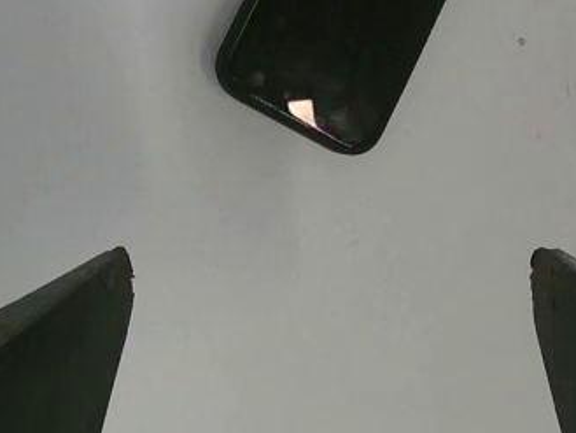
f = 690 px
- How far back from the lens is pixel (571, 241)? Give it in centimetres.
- Approximately 34.0 centimetres
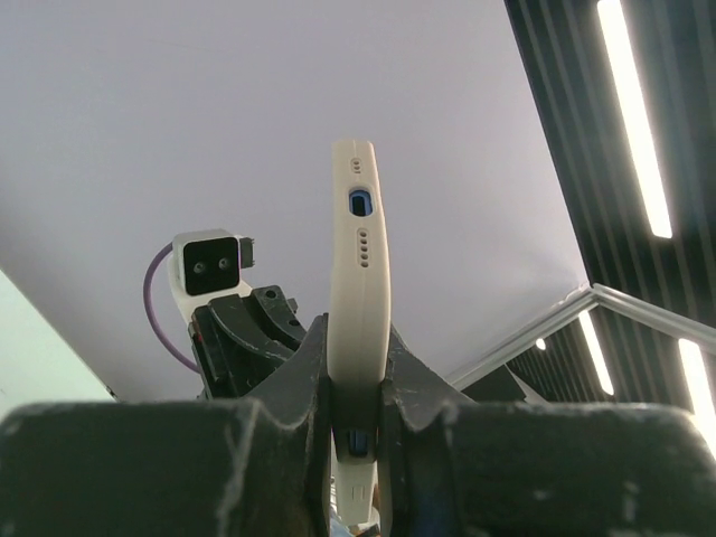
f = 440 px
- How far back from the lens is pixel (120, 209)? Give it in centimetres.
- Approximately 71.0 centimetres
